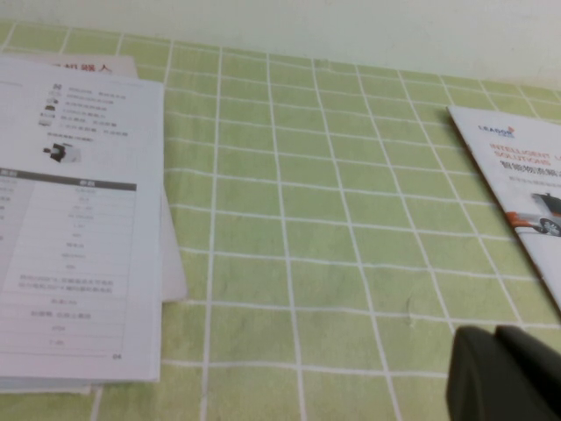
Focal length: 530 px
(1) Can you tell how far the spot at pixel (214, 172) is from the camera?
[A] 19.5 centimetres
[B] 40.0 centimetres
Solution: B
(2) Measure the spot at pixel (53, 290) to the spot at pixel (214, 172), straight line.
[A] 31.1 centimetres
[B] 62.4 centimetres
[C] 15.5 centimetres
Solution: C
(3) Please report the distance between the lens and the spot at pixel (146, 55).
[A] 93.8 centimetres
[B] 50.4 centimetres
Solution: B
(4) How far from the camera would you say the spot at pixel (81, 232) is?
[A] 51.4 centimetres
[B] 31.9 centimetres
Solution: B
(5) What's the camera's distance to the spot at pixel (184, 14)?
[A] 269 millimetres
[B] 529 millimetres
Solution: B
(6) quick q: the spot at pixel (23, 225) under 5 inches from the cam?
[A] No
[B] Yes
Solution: A
